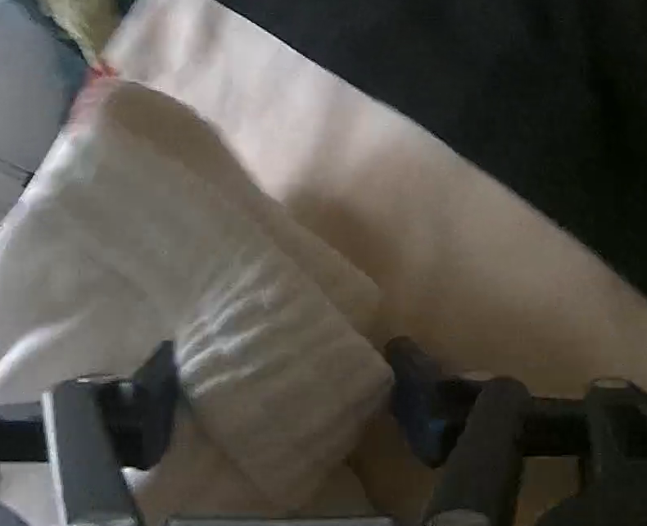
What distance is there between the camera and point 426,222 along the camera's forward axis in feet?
0.75

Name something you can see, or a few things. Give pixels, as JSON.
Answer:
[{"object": "white garment", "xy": [273, 354]}]

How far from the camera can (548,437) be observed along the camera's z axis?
0.288 feet

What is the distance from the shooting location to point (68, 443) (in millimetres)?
76

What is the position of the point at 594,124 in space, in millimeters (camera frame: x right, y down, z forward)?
(87, -42, 176)

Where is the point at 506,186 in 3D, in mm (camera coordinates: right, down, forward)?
(62, -25, 199)

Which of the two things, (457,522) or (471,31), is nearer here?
(457,522)

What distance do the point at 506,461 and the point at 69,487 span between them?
55 mm

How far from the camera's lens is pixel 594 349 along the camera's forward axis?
150 millimetres

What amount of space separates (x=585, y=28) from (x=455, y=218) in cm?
8.5

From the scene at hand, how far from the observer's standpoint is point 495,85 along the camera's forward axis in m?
0.22

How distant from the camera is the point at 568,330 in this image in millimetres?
159

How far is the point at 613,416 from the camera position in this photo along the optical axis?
8.2 centimetres

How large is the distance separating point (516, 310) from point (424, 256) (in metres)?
0.05

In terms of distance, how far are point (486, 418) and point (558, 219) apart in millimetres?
108

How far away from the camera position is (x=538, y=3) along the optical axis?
0.718 feet
